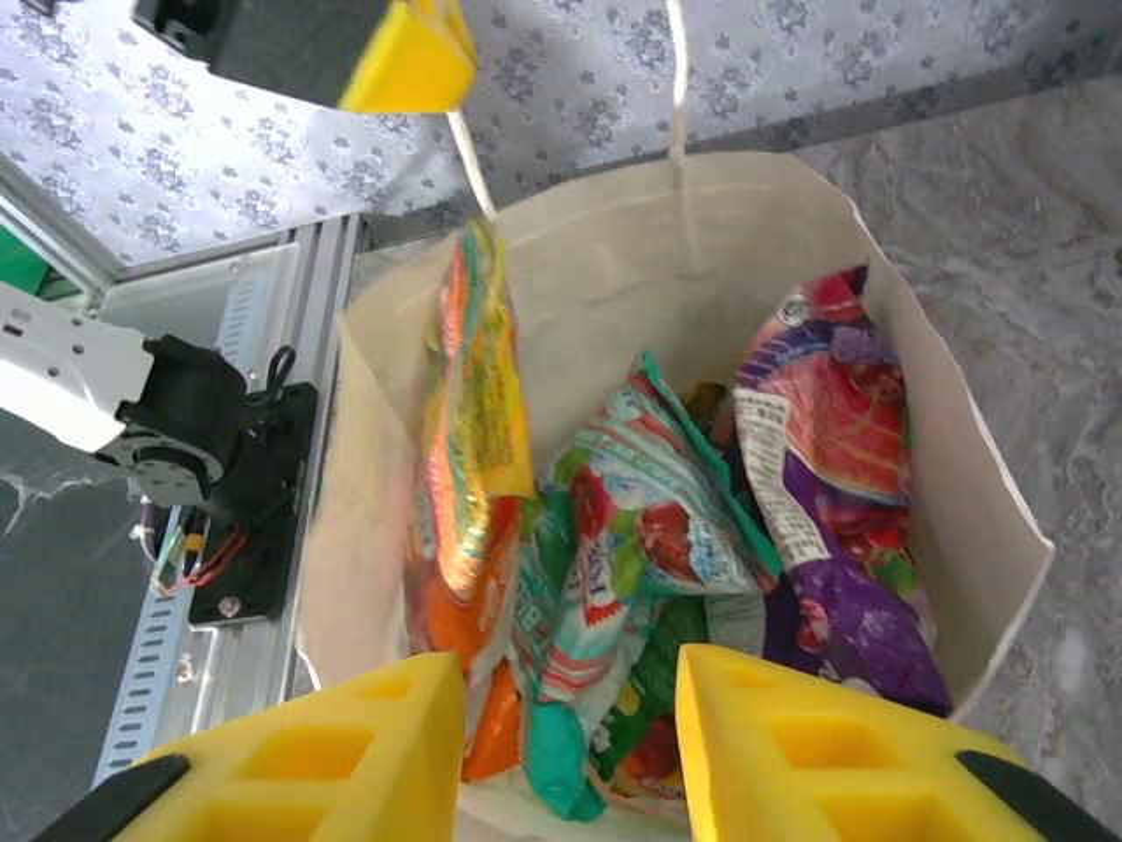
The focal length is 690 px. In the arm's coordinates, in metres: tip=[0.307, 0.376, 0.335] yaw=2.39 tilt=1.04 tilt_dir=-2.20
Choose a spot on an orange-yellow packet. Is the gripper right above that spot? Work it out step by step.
Orange-yellow packet: pixel (470, 421)
Where the gripper would land: (691, 823)
Offset right in the picture ≈ -0.028 m
Offset up in the picture ≈ 0.065 m
Picture right, in the arm's axes = (cos(yaw), sin(yaw)) = (cos(2.39), sin(2.39)) = (-0.731, 0.683)
Picture up, in the arm's axes = (-sin(yaw), cos(yaw)) = (-0.683, -0.731)
Move = offset right · picture right + offset up · picture up = -0.028 · (-0.731, 0.683) + 0.065 · (-0.683, -0.731) = (-0.024, -0.067) m
Goal = tip + move = (0.307, 0.376) + (-0.024, -0.067) = (0.283, 0.309) m
Length of the move = √((-0.024)² + (-0.067)²) = 0.071 m
Lined up (within 0.02 m)? 0.071 ≥ 0.02, so no
